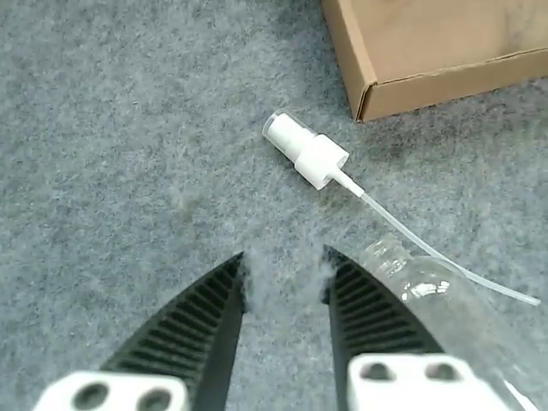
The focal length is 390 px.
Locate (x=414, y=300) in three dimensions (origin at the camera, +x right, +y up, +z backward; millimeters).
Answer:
(67, -45, -184)

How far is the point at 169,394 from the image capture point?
0.073 meters

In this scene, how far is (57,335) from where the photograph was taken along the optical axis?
0.650 ft

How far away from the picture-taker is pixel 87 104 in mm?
216

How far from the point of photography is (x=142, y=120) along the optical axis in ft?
0.694

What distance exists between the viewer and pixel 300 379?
7.22 inches

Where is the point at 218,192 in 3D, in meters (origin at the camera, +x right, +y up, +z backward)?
(-0.028, 0.007, -0.201)

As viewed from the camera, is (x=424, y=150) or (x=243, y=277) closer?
(x=243, y=277)

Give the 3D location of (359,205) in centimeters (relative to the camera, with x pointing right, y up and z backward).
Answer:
(4.3, 0.0, -19.3)

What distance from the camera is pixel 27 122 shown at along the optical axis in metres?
0.218

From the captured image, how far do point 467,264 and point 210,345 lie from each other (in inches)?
5.59

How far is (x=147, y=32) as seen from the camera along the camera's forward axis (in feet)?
0.720

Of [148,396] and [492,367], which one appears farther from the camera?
[492,367]

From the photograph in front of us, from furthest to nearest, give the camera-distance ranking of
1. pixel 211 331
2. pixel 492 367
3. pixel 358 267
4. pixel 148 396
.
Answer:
1. pixel 492 367
2. pixel 358 267
3. pixel 211 331
4. pixel 148 396

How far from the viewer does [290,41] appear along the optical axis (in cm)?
21.0

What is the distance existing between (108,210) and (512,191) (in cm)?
20.4

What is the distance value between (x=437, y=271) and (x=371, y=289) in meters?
0.090

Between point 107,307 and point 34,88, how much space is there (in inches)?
5.18

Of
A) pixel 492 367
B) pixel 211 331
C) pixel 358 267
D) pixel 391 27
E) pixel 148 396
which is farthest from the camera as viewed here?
pixel 391 27

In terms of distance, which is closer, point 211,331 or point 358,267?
point 211,331

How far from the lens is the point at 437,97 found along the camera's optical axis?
18.6cm

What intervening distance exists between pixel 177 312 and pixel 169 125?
0.132 meters

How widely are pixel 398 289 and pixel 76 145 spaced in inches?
7.29
